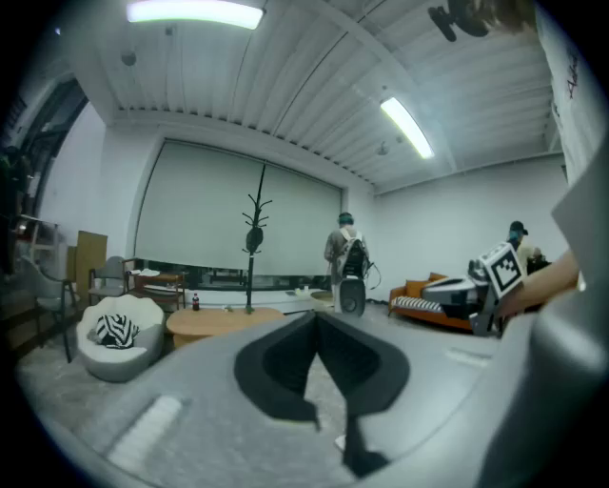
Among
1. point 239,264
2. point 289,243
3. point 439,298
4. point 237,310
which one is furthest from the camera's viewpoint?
point 289,243

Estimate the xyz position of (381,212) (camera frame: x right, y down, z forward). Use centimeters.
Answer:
(172.8, -70.3, 325.5)

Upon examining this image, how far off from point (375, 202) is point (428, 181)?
4.369 ft

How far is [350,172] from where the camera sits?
2.837m

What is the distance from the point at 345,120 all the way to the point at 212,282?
3.021 meters

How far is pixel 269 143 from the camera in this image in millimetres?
1940

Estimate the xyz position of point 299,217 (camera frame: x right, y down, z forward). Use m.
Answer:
(-0.188, -0.404, 2.472)

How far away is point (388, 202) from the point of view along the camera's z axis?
309.7cm

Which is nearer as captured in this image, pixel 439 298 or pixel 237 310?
pixel 439 298

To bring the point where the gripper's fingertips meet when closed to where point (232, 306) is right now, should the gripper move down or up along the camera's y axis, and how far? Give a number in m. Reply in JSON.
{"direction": "down", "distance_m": 0.819}

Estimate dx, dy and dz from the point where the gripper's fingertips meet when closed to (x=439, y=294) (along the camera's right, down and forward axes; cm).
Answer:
(23.0, 4.5, 9.3)

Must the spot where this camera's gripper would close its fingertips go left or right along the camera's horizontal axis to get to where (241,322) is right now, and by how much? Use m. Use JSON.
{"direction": "left", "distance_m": 0.555}

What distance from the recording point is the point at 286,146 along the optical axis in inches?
82.59

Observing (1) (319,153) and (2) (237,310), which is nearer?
(2) (237,310)

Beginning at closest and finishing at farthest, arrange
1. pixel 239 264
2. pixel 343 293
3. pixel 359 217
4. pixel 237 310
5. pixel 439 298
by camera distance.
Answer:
pixel 439 298
pixel 237 310
pixel 343 293
pixel 239 264
pixel 359 217

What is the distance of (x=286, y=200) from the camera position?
236.6 cm

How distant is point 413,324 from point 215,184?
3.683 m

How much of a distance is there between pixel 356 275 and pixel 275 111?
2337mm

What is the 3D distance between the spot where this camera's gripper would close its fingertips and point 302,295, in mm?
2295

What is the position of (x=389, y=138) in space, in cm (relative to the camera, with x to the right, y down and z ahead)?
(120.8, -155.5, 174.4)

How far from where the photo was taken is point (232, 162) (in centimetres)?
190.6

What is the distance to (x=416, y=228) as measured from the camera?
8.322ft

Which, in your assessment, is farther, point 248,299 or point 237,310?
point 248,299

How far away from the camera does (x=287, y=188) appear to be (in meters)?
2.383

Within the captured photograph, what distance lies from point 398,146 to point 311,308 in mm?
3047

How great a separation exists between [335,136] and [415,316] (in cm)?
305.3

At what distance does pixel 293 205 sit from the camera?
7.952ft
